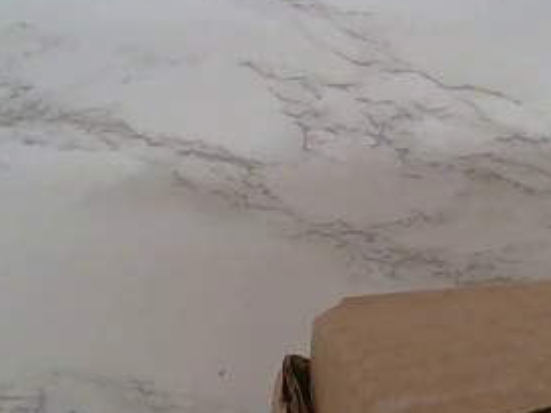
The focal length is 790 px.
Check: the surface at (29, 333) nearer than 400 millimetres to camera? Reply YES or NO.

YES

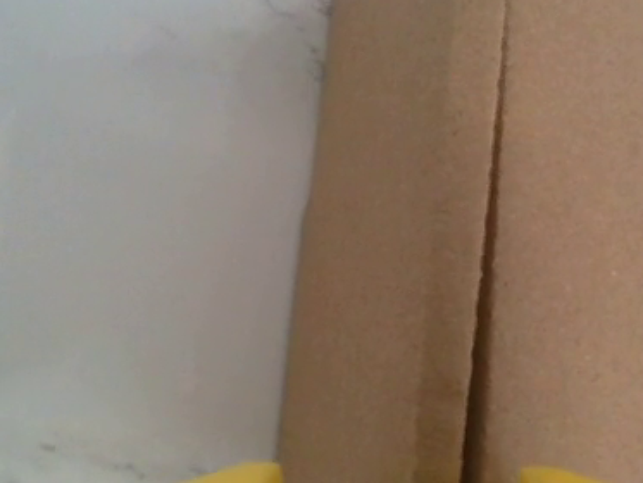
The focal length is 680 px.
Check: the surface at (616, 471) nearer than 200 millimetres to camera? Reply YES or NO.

YES

